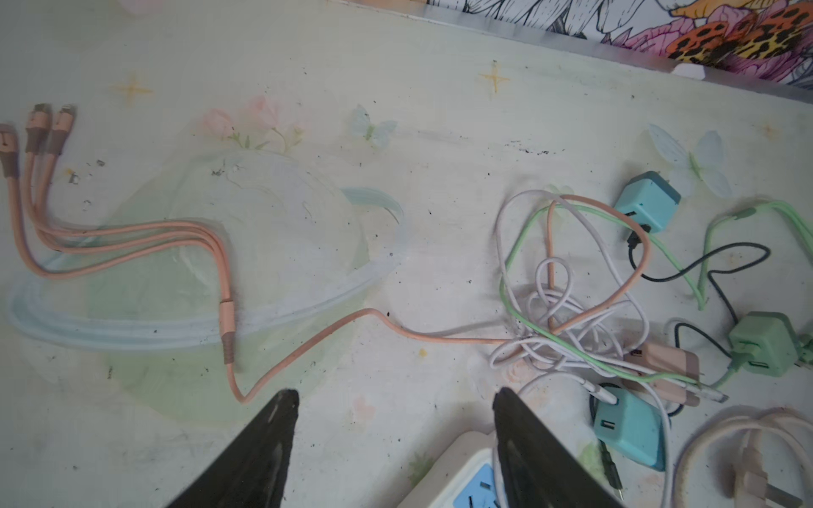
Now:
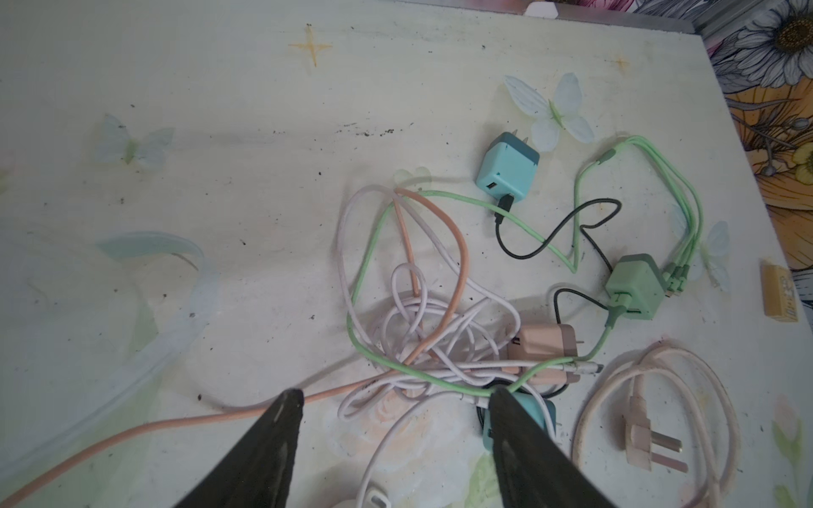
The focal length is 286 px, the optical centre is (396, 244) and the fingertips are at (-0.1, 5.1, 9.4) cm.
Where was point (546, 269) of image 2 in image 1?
[669, 301]
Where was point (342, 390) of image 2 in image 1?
[491, 341]
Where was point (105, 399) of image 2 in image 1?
[333, 294]
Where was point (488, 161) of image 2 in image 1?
[629, 192]
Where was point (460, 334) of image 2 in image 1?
[586, 331]
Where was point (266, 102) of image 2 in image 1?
[458, 114]
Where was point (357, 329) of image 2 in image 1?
[510, 295]
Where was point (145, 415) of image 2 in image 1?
[354, 314]
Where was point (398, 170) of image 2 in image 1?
[547, 185]
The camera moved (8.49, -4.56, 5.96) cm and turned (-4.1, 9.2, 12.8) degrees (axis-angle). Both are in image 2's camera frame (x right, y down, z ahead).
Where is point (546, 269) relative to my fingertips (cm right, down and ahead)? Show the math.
Match in image 1: (669, 301)
Lens distortion: small
Without the rotation = (669, 301) rotated by (4.1, -9.2, -12.8) degrees = (594, 225)
Shift in x = 594 - 546 = 48 px
Pixels from centre = 594 - 396 = 198 px
Depth = (focal length * move right - pixels from centre * move ahead) / shift = (286 * 8.49 - 198 * 5.96) / 48 = (2428.14 - 1180.08) / 48 = 1248.06 / 48 = 26.0 cm
Right of the camera = (x - centre x) * depth / focal length = (546 - 396) * 26.0 / 286 = 13.6 cm
Down from the camera = (y - centre y) * depth / focal length = (269 - 244) * 26.0 / 286 = 2.3 cm
Offset = (right, down, depth) - fingertips = (13.6, 2.3, 26.0) - (-0.1, 5.1, 9.4) = (13.7, -2.8, 16.6) cm
Would the fingertips close on that exact spot? no
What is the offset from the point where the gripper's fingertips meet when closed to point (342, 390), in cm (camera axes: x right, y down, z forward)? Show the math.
Match in image 1: (491, 341)
Lens distortion: small
Without the rotation = (491, 341) rotated by (4.1, -9.2, -12.8) degrees = (457, 298)
Shift in x = 457 - 342 = 115 px
Pixels from centre = 457 - 396 = 61 px
Depth = (focal length * move right - pixels from centre * move ahead) / shift = (286 * 8.49 - 61 * 5.96) / 115 = (2428.14 - 363.56) / 115 = 2064.58 / 115 = 18.0 cm
Right of the camera ≈ -3.4 cm
Down from the camera ≈ 8.6 cm
Offset = (right, down, depth) - fingertips = (-3.4, 8.6, 18.0) - (-0.1, 5.1, 9.4) = (-3.3, 3.5, 8.6) cm
Would the fingertips close on that exact spot? no
